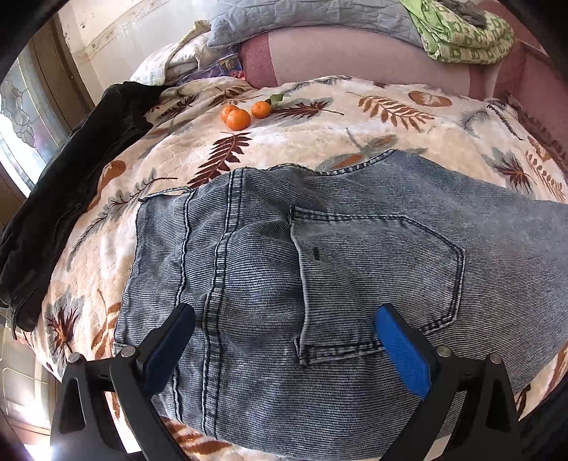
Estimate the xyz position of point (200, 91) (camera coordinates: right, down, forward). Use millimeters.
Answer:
(-219, -402, 440)

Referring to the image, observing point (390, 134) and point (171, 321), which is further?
point (390, 134)

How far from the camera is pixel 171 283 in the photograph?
0.134m

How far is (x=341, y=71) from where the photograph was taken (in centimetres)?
42.9

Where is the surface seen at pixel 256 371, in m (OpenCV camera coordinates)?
(-0.013, 0.063, 0.093)

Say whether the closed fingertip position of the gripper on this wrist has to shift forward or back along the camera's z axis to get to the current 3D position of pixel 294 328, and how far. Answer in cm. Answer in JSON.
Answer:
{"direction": "back", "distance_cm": 3.6}

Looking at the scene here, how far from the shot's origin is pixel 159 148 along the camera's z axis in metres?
0.278

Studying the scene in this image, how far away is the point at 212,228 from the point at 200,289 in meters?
0.044

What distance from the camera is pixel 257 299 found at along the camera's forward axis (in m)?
0.104

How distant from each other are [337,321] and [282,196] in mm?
98

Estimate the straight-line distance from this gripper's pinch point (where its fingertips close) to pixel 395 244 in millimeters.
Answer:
83

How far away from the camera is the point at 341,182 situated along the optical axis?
0.586ft

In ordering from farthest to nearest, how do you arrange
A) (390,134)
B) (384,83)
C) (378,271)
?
(384,83) → (390,134) → (378,271)

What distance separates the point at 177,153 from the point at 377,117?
312 mm

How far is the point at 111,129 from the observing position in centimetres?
32.0

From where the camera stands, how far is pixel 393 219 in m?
0.156

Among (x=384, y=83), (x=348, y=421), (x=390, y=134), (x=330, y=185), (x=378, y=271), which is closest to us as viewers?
(x=348, y=421)

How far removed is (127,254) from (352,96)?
0.446 meters

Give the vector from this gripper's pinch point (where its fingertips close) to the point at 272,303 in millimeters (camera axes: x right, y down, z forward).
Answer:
(-5, -7, -30)

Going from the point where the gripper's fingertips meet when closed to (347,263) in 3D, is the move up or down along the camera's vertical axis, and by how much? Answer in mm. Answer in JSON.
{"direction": "up", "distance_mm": 24}

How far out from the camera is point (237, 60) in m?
0.443

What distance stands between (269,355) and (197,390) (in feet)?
0.158

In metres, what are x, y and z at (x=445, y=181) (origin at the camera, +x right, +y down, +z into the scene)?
(0.161, -0.062, 0.165)

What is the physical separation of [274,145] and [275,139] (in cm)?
1.4

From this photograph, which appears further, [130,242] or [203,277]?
[130,242]

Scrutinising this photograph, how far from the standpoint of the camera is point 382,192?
0.576 feet

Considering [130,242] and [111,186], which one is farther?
[111,186]
